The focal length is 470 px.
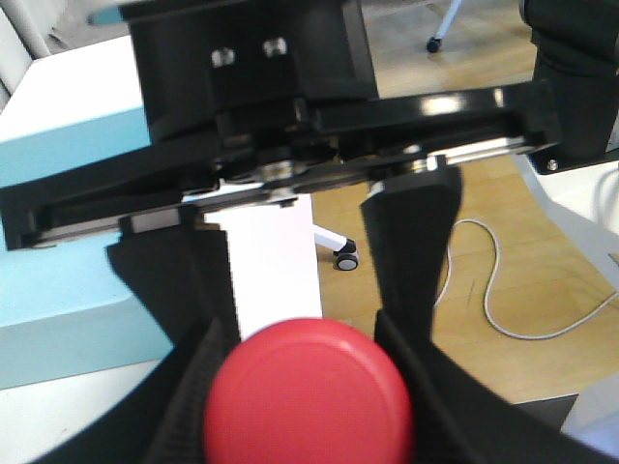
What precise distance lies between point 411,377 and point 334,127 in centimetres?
6.2

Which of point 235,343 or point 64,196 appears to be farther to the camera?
point 235,343

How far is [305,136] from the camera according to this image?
4.73 inches

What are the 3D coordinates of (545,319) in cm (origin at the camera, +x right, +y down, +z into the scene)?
(54.2, 25.1, 110.3)

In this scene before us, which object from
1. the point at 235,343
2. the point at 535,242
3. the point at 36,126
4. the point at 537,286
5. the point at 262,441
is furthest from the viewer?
the point at 535,242

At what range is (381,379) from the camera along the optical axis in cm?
8.2

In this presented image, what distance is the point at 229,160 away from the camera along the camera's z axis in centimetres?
12.6

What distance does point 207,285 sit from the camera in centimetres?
13.8

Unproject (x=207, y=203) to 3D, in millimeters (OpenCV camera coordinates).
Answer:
(-32, -2, 150)

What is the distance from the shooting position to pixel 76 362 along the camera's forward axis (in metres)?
0.38

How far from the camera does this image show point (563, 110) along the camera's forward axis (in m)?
0.37

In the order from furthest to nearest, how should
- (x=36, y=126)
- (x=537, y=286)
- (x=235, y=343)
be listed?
1. (x=537, y=286)
2. (x=36, y=126)
3. (x=235, y=343)

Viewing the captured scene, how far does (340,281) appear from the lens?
127.0cm

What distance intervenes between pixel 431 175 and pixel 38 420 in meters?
0.40

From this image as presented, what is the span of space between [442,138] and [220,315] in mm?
83

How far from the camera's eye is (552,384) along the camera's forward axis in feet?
3.33

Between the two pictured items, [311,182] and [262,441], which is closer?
[262,441]

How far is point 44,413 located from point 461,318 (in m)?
0.96

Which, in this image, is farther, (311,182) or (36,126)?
(36,126)

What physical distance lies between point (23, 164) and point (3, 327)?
0.822ft

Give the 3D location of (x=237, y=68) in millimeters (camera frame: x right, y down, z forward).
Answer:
(-17, -33, 109)

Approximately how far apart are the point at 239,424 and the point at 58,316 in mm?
290

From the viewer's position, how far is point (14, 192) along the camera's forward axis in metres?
0.13
